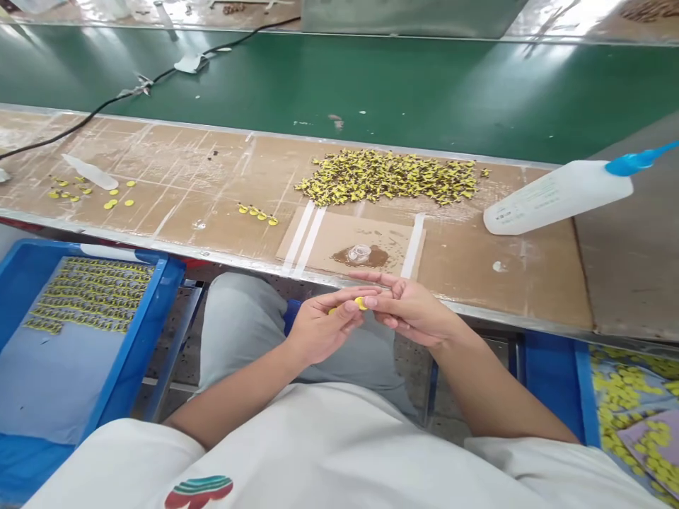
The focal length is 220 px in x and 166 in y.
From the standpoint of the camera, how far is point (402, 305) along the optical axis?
10.23 inches

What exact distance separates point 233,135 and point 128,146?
261mm

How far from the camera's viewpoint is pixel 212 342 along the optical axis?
37.4cm

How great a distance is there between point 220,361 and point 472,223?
56.1 centimetres

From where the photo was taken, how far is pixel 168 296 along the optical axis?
520 mm

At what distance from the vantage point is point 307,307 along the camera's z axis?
0.911ft

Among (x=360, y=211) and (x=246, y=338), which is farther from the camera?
(x=360, y=211)

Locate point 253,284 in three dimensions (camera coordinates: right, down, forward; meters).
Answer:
(-0.173, 0.079, 0.421)

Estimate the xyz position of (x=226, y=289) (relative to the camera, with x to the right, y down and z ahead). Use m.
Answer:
(-0.221, 0.091, 0.399)

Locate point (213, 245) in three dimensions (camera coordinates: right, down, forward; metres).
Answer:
(-0.238, -0.024, 0.383)

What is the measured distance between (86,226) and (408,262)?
641 mm

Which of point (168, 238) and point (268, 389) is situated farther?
point (168, 238)

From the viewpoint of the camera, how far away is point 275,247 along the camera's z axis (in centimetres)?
39.6

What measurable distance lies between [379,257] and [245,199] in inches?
11.91

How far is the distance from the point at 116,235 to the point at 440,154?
0.713 m

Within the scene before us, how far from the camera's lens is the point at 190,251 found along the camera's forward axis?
14.63 inches

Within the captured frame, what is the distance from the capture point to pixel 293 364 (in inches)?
10.25

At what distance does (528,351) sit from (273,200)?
0.744m

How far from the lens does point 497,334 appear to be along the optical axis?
0.678 m

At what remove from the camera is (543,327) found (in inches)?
16.30
